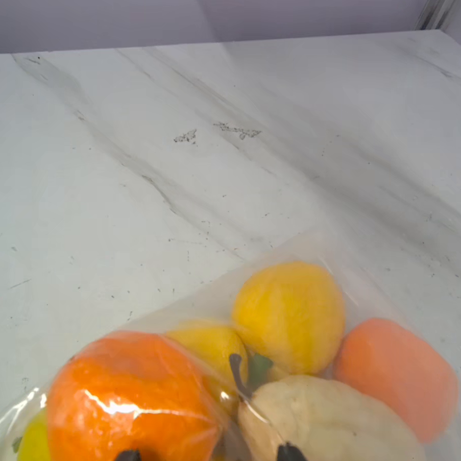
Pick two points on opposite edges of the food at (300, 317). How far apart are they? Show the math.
Real span ≈ 5.5 cm
Opposite edges: (247, 280), (339, 344)
Span in pixels = √((339 - 247)² + (344 - 280)²) = 112 px
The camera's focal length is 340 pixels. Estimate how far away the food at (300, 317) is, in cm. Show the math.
Distance from the camera = focal length × real span / span in pixels = 340 × 5.5 / 112 = 16.7 cm
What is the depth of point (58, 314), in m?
0.220
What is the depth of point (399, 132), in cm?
37.2
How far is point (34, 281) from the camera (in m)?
0.232
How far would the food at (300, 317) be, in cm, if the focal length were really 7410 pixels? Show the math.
Distance from the camera = focal length × real span / span in pixels = 7410 × 5.5 / 112 = 363.9 cm
